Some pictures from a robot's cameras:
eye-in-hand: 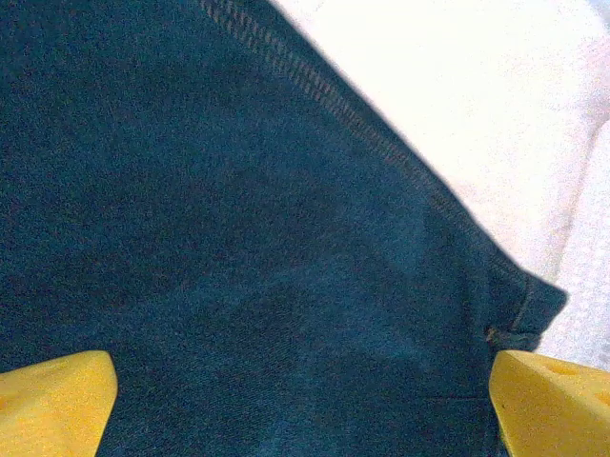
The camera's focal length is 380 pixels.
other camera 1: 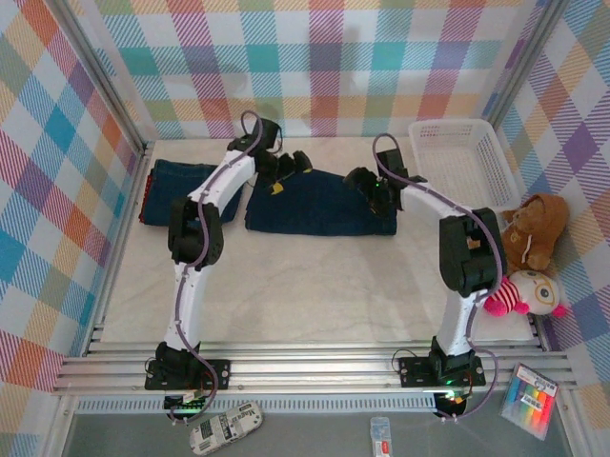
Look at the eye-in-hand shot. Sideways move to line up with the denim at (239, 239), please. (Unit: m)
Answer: left 0.027 meters
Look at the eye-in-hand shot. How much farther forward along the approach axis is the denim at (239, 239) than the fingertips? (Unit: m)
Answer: 0.082 meters
